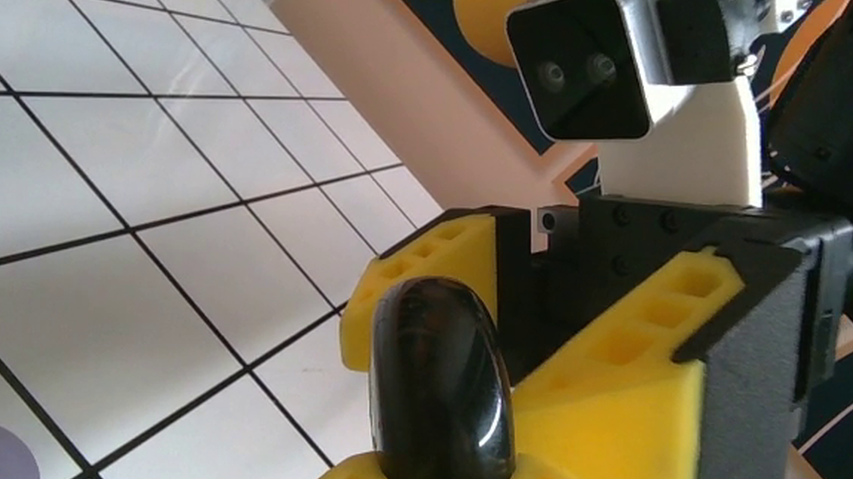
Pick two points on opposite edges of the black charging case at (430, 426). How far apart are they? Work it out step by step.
True size ≈ 2.1 cm
Opposite edges: (373, 432), (512, 419)
Apparent size = √((512 - 373)² + (432 - 419)²) = 140 px
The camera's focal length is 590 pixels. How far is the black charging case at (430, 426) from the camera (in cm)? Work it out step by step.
Depth = focal length · true size / apparent size = 590 · 2.1 / 140 = 8.8 cm
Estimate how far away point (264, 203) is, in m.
0.427
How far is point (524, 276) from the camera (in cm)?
19.4
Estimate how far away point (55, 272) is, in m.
0.272
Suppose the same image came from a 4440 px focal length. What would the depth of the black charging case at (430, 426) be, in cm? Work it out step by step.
Depth = focal length · true size / apparent size = 4440 · 2.1 / 140 = 66.6 cm
